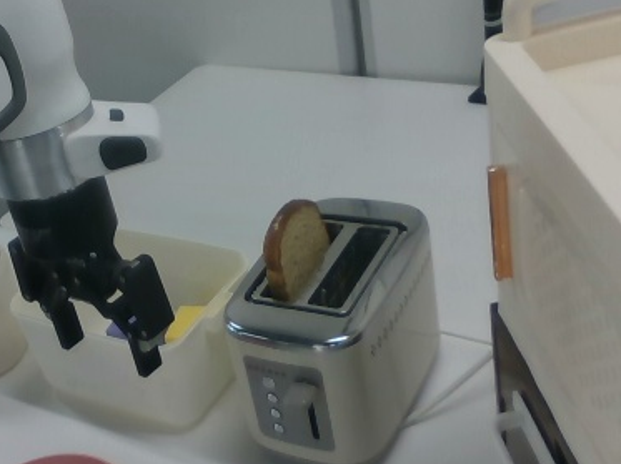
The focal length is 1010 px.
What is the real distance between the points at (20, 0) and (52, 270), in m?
0.218
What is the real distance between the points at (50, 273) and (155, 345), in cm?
9.8
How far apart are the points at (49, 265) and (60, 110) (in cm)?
15.1
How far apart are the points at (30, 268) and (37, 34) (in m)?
0.228
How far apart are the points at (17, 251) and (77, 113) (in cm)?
16.1
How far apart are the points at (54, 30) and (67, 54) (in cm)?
2.2
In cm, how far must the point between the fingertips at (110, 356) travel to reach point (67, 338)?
4.5
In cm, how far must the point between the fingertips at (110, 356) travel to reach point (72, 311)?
5.2
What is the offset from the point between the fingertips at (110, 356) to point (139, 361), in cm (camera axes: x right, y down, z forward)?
2.4, -0.1, -4.6
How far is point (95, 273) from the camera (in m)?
0.750
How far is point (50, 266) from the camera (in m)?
0.788
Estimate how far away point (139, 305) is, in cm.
73.1
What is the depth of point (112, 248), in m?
0.748
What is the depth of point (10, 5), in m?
0.639
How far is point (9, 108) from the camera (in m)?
0.643
